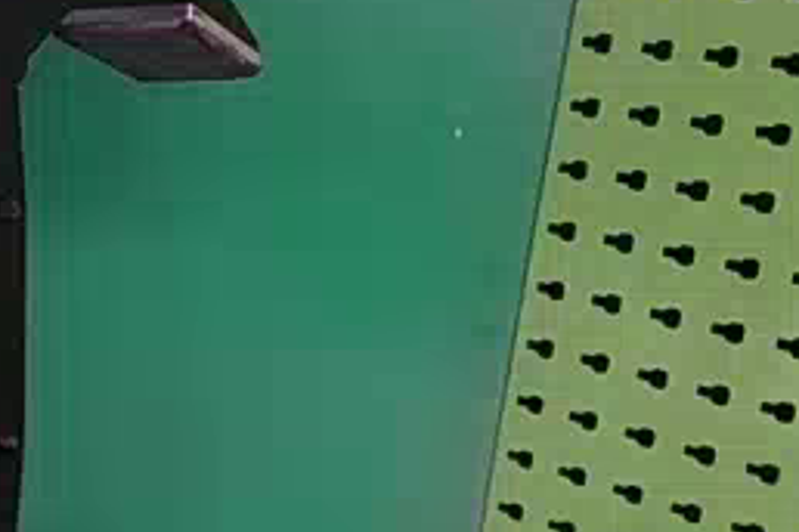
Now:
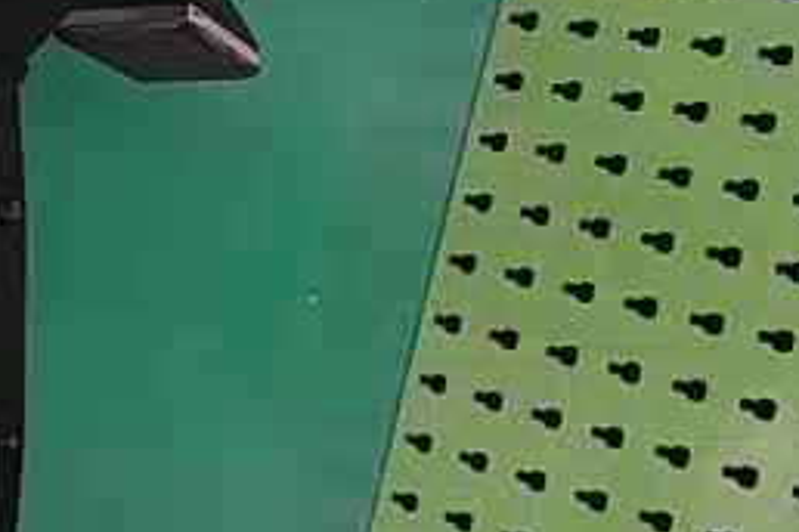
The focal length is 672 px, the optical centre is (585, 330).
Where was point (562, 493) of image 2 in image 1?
[684, 389]
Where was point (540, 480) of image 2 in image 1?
[661, 378]
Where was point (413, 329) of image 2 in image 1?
[528, 237]
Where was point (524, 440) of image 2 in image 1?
[645, 340]
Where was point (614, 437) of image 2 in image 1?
[735, 333]
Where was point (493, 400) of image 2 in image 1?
[612, 303]
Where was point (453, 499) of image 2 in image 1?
[577, 400]
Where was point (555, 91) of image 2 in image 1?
out of view
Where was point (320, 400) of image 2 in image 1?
[456, 302]
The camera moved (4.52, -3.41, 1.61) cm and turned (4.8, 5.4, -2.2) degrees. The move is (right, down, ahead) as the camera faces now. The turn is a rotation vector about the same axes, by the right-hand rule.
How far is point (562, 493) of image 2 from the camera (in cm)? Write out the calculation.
In image 1: (684, 389)
Lens distortion: small
Without the rotation = (684, 389) rotated by (-4.8, -5.4, 2.2) degrees = (617, 448)
Shift in x = 617 - 562 = 55 px
Pixels from centre = 617 - 585 = 32 px
Depth = (focal length · move right - pixels from centre · move ahead) / shift = (672 · 4.52 - 32 · 1.61) / 55 = (3037.44 - 51.52) / 55 = 2985.92 / 55 = 54.3 cm
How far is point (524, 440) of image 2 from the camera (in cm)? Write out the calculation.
In image 1: (645, 340)
Lens distortion: small
Without the rotation = (645, 340) rotated by (-4.8, -5.4, 2.2) degrees = (580, 397)
Shift in x = 580 - 524 = 56 px
Pixels from centre = 580 - 585 = -5 px
Depth = (focal length · move right - pixels from centre · move ahead) / shift = (672 · 4.52 - (-5) · 1.61) / 56 = (3037.44 - (-8.05)) / 56 = 3045.49 / 56 = 54.4 cm
